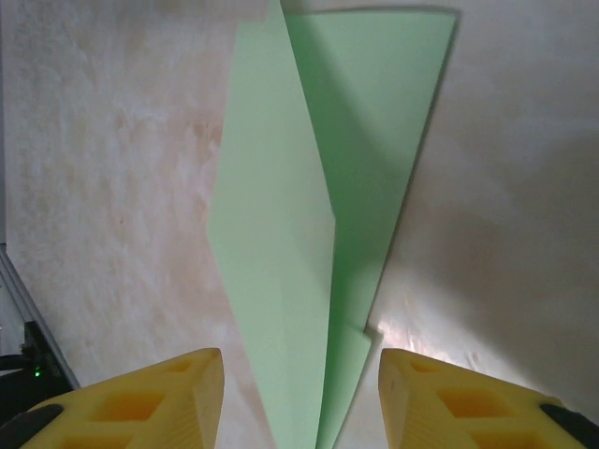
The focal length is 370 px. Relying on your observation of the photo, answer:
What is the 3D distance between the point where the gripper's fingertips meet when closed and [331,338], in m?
0.047

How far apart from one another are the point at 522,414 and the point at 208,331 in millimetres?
160

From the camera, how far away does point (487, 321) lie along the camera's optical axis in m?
0.101

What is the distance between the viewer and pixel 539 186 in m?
0.090

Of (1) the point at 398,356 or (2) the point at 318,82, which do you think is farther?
(2) the point at 318,82

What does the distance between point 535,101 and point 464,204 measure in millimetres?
30

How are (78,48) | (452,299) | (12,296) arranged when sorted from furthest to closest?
(12,296) → (78,48) → (452,299)

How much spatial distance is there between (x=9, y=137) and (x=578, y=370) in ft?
1.983

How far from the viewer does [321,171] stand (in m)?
0.135

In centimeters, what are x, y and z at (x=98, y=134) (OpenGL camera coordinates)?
(-15.0, 7.0, -27.2)

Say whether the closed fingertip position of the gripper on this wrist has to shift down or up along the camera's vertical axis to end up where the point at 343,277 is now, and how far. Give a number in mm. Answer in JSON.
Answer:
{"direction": "up", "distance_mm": 18}

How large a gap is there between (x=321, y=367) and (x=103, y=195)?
0.720 ft

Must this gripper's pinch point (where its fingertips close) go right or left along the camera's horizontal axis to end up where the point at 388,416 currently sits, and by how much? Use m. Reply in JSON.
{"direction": "right", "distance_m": 0.020}

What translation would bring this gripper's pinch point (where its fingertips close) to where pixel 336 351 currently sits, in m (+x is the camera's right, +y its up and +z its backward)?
(0.013, -0.010, -0.044)

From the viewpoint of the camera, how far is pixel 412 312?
11.5 cm

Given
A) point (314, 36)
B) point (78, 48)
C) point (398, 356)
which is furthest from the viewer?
point (78, 48)

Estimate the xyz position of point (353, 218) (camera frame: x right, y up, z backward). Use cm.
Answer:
(1.8, 0.3, -12.7)

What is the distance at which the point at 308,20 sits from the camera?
13.3cm

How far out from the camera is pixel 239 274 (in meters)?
0.173

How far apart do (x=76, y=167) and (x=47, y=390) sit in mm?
248

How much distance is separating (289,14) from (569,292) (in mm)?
129

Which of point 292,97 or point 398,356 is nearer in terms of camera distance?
point 398,356

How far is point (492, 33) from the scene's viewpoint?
0.094 meters

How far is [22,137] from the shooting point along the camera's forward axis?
42.7 centimetres

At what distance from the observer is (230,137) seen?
16.8 centimetres

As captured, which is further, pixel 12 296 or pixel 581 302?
pixel 12 296

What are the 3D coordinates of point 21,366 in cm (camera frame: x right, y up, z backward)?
(-31.5, -15.6, -41.3)
